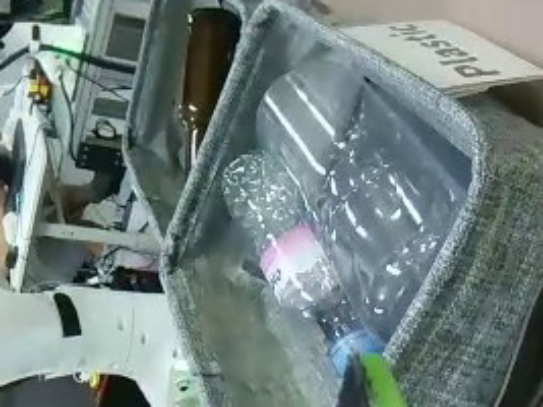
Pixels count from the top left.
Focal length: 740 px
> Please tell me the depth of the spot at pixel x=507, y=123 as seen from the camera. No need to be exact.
32 centimetres
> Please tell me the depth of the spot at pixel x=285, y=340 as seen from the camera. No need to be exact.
51 centimetres
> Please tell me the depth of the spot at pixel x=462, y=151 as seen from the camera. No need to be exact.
41 centimetres
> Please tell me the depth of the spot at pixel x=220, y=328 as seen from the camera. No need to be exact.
51 centimetres
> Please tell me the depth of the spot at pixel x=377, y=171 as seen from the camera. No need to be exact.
48 centimetres
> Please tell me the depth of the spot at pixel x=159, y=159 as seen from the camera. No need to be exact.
81 centimetres
